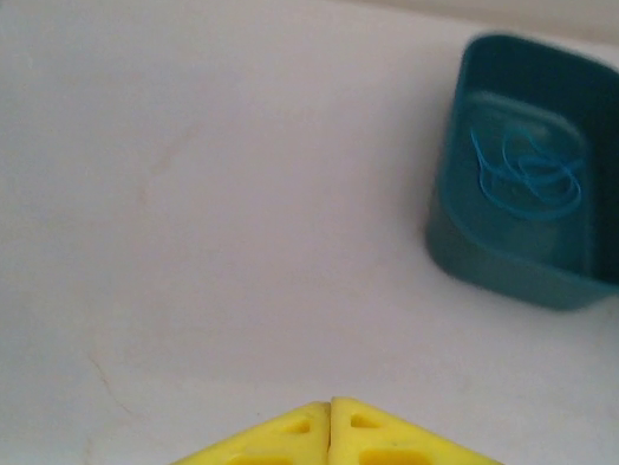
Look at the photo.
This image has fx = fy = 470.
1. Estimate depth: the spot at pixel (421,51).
About 49.3 cm from the camera.
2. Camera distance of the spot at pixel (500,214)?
It's roughly 38.5 cm from the lens.
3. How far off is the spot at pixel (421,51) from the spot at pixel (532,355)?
It comes to 32.9 cm.
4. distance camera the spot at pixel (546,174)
The spot at pixel (546,174) sits about 41.7 cm away.
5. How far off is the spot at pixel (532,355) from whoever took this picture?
I'd say 32.3 cm.
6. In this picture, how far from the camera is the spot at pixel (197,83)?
The spot at pixel (197,83) sits about 42.8 cm away.
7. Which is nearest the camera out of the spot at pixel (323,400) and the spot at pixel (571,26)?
The spot at pixel (323,400), I think.
